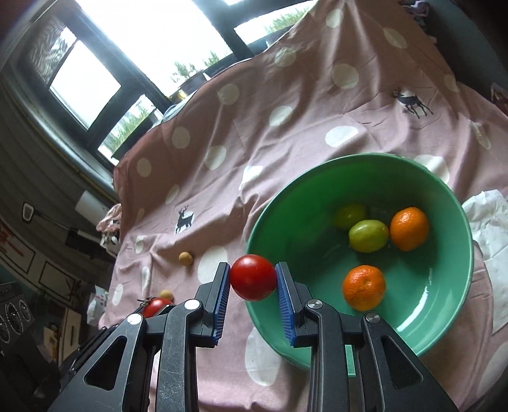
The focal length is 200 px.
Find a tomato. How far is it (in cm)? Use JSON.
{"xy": [253, 276], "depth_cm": 11.0}
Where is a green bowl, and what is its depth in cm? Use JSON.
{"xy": [417, 278], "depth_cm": 13.7}
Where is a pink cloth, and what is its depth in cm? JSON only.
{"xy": [314, 99], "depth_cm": 38.9}
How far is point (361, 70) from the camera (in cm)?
30.0
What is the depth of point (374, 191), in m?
0.188
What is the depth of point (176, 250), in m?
0.361
